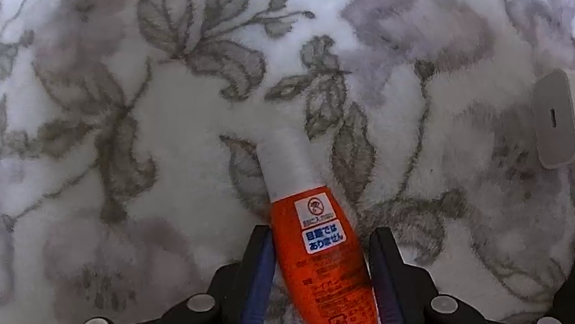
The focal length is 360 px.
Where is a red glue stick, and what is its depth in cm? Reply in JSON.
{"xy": [319, 253], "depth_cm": 10.7}
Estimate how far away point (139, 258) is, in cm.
11.8
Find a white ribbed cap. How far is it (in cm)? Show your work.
Pixel: (284, 153)
Edge pixels: (261, 169), (311, 153)
Apparent size = √((311 − 261)² + (169 − 153)²) = 52 px
Real size ≈ 1.8 cm
Depth = focal length × real size ÷ apparent size = 360 × 1.8 ÷ 52 = 12.5 cm
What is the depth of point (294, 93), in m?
0.136
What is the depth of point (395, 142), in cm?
13.6
